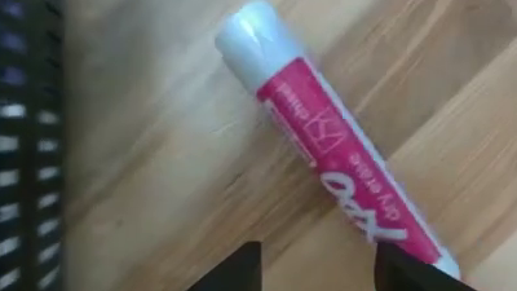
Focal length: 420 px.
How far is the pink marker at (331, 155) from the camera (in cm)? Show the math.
True size ≈ 1.6 cm
Opposite edges: (314, 169), (362, 132)
Size in the image = √((362 - 314)² + (169 - 132)²) = 61 px
Depth = focal length × true size / size in the image = 420 × 1.6 / 61 = 11.0 cm
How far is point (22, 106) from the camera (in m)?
0.098
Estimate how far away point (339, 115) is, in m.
0.111
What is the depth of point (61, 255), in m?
0.123
